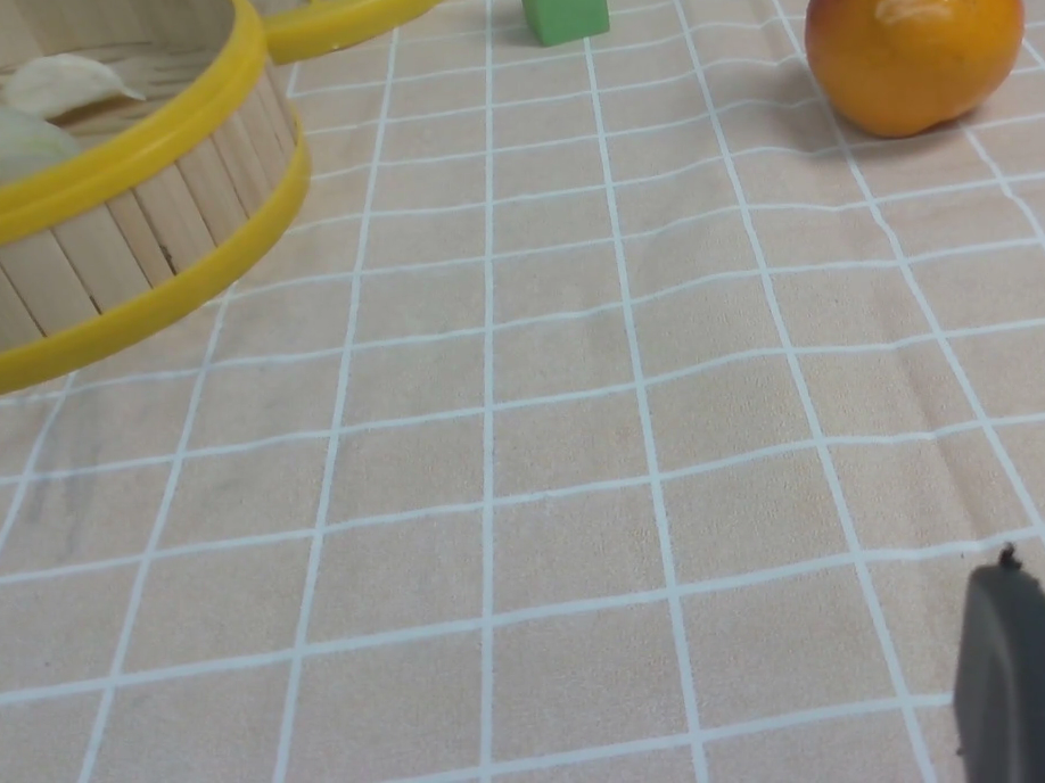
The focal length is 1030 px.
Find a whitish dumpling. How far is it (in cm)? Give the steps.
Position in the image: (60, 84)
Edge pixels: (65, 54), (76, 108)
Apparent span = √((76 - 65)² + (108 - 54)²) = 55 px
True span ≈ 2.2 cm
Distance = focal length · true span / apparent span = 1030 · 2.2 / 55 = 41.2 cm
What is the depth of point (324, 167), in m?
0.441
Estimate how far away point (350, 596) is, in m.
0.275
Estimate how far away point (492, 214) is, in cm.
40.1
